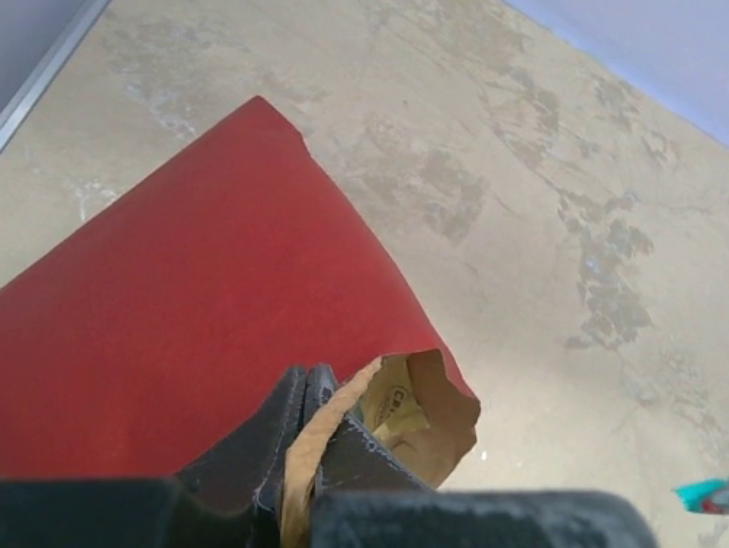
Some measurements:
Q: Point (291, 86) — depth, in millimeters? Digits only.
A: 534
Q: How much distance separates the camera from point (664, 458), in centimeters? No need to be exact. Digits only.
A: 58
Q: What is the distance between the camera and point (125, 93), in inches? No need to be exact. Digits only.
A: 19
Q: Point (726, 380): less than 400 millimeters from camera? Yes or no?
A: no
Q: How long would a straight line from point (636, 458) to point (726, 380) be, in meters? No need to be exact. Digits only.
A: 0.16
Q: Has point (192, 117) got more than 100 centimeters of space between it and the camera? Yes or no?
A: no
